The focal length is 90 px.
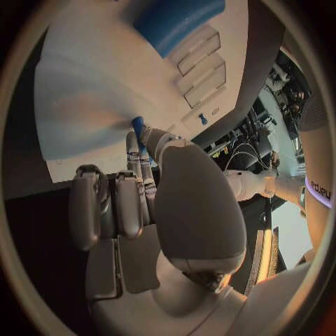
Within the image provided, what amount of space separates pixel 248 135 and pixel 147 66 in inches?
30.38

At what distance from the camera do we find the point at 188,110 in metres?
0.171

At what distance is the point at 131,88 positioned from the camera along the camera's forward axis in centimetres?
8.8

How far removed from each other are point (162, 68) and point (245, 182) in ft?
1.389

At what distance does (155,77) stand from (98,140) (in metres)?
0.114

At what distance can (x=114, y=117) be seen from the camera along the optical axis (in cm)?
11.0

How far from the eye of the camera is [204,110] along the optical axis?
0.189 metres

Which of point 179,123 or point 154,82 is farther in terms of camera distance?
point 179,123

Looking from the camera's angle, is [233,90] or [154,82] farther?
[233,90]

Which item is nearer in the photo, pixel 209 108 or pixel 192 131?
pixel 209 108

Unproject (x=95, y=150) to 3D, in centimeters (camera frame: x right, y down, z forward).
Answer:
(-12.5, -2.3, 13.9)

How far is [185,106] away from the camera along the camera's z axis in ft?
0.515

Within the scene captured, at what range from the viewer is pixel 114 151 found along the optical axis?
17.5 cm

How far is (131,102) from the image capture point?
0.104m

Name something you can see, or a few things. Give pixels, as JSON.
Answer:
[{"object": "large blue cylinder", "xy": [178, 21]}]

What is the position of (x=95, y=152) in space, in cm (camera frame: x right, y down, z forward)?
(-12.8, -2.2, 14.1)

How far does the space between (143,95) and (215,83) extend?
10.7 centimetres

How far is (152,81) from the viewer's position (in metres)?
0.093
